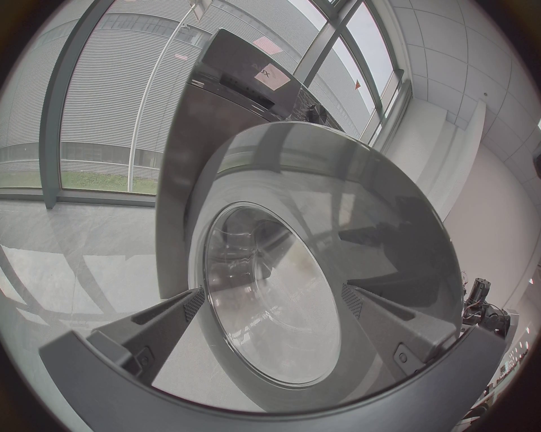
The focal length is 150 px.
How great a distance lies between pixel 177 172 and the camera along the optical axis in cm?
25.0

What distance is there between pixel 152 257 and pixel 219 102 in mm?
740

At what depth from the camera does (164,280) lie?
0.395 meters

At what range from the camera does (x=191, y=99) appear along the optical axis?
18.3 cm

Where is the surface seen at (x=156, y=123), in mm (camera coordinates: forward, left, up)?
(630, 667, 536)

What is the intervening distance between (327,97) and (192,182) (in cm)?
142.2

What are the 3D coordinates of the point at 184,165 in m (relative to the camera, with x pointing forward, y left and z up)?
(0.250, 0.166, 0.097)

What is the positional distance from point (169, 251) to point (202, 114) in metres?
0.347

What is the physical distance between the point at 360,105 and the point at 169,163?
6.878 feet

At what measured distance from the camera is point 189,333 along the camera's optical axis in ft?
1.350

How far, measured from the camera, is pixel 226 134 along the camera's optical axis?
0.837 feet

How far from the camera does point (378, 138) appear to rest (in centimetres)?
177.7

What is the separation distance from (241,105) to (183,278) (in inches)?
21.07

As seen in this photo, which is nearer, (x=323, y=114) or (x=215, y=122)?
(x=215, y=122)

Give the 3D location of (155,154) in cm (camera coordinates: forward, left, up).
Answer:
(73.2, 72.5, 38.3)

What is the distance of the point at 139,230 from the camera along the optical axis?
655mm

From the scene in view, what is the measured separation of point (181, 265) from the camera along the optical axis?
15.70 inches

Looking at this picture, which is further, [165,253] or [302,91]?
[165,253]

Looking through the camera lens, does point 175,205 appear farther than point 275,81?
Yes

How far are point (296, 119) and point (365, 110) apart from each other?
2.010m

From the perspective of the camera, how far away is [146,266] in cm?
53.1

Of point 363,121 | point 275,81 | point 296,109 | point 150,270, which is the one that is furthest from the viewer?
point 363,121

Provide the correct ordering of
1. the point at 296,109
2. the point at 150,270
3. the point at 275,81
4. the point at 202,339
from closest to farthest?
the point at 275,81, the point at 296,109, the point at 202,339, the point at 150,270
